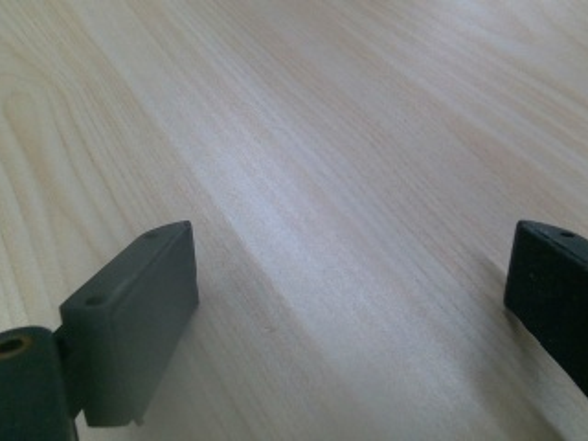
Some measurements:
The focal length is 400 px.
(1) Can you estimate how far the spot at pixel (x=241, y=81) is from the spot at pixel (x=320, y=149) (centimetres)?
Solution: 4.1 cm
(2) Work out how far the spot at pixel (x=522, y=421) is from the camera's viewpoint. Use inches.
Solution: 3.4 in
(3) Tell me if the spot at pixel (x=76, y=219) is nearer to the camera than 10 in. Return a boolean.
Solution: true
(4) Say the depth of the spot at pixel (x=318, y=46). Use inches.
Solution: 5.9 in
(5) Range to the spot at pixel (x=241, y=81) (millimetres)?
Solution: 142 mm
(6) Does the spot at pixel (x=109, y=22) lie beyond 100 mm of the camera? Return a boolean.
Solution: true
